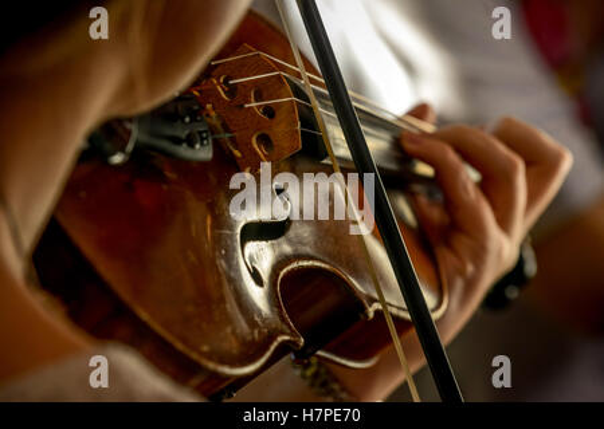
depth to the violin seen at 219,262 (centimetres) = 61.5
